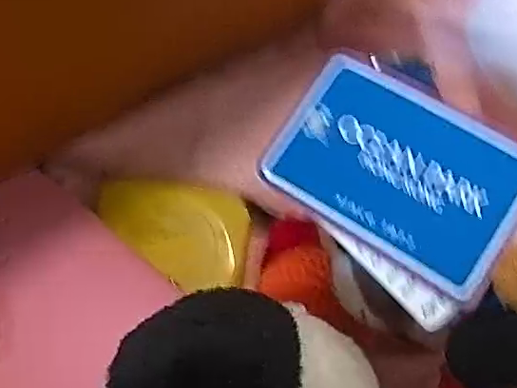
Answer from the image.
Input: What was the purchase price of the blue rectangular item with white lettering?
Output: The photo does not show what the blue item cost, so its price cannot be determined.
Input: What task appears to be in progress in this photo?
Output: It appears that items are being handled or picked out from a cluttered group of small objects, although the exact goal is unclear.
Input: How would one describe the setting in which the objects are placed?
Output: The objects are crowded closely together in a cluttered close-up scene, with little of any underlying surface clearly visible.
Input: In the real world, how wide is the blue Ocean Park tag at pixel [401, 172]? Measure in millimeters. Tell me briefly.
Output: In reality, the blue Ocean Park tag at pixel [401, 172] is 42 millimeters wide.
